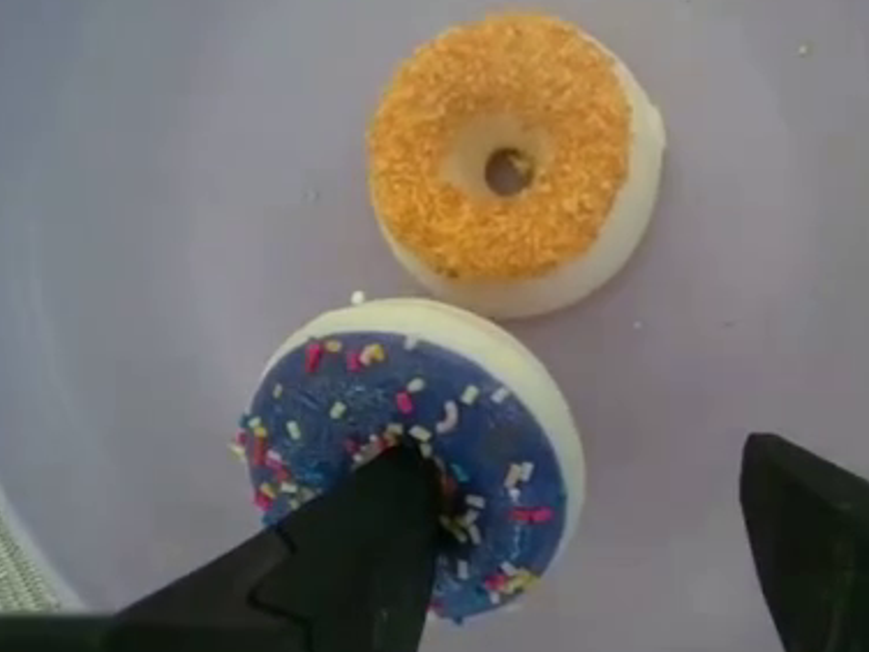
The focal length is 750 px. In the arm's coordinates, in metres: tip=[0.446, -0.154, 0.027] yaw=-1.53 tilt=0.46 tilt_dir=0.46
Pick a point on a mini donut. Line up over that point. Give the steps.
Mini donut: pixel (514, 98)
Spot straight below the gripper: (593, 491)
Gap right in the picture ≈ -0.013 m
Gap up in the picture ≈ 0.061 m
Picture right, in the arm's axes = (cos(yaw), sin(yaw)) = (cos(-1.53), sin(-1.53)) = (0.041, -0.999)
Picture up, in the arm's axes = (-sin(yaw), cos(yaw)) = (0.999, 0.041)
Move = gap right × picture right + gap up × picture up = -0.013 × (0.041, -0.999) + 0.061 × (0.999, 0.041) = (0.060, 0.015) m
Target = tip + move = (0.446, -0.154) + (0.060, 0.015) = (0.506, -0.139) m
Distance to move = √(0.060² + 0.015²) = 0.062 m
Already lined up (within 0.02 m)? 0.062 ≥ 0.02, so no
